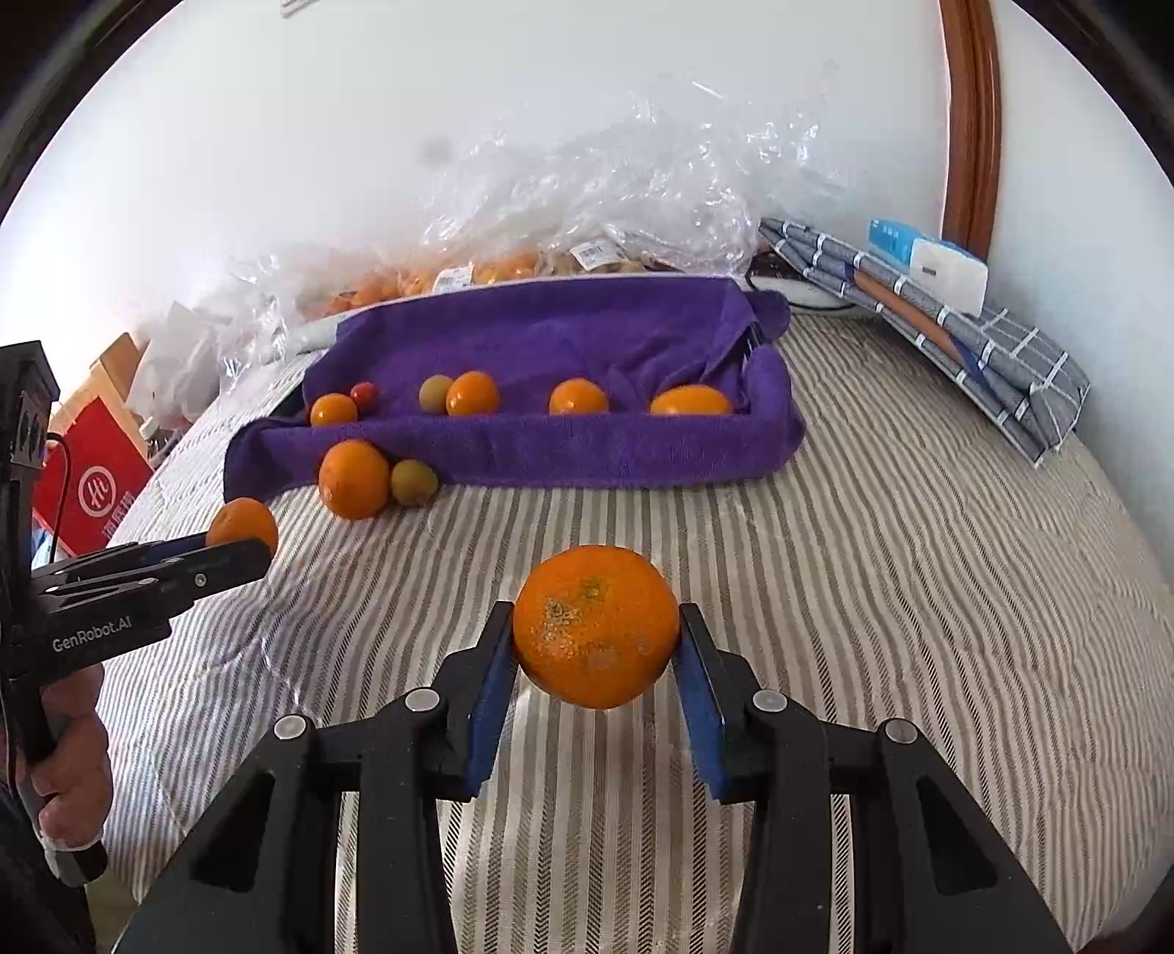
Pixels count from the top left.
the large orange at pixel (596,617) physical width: 4 cm
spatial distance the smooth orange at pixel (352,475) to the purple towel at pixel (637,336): 22 cm
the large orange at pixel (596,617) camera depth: 10 cm
